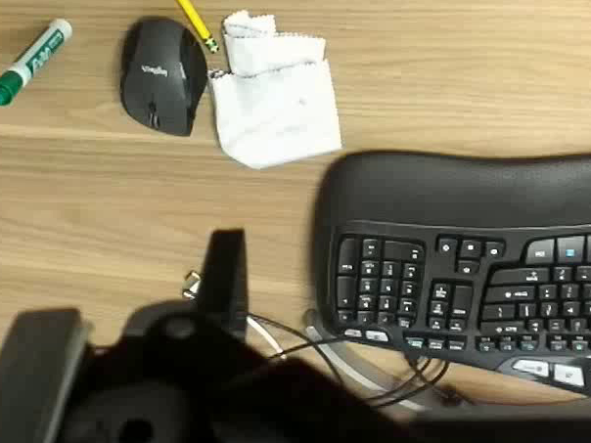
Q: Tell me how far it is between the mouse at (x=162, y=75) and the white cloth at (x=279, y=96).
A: Around 0.10 metres.
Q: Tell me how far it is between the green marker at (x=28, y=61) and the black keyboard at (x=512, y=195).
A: Around 0.39 metres.
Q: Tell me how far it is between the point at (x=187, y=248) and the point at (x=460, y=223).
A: Around 0.27 metres.
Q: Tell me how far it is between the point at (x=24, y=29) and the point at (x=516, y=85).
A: Around 0.40 metres.
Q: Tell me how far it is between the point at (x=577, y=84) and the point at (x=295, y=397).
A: Around 0.52 metres.
